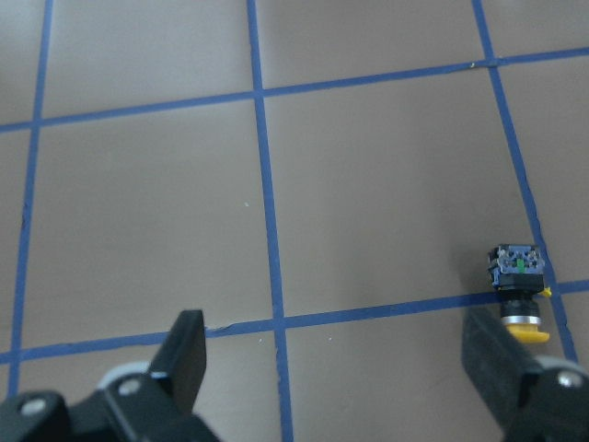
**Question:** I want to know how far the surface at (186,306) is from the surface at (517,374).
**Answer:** 32.4 cm.

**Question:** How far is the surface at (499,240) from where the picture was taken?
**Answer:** 39.0 cm.

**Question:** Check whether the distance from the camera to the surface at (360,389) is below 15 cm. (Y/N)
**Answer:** N.

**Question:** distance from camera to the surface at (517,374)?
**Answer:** 10.7 cm.

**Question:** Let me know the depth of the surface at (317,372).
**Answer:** 36.4 cm.

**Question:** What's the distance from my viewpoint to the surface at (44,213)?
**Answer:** 42.1 cm.

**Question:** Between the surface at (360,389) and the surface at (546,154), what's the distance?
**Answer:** 28.0 cm.

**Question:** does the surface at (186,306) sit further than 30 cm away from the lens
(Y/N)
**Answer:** Y.

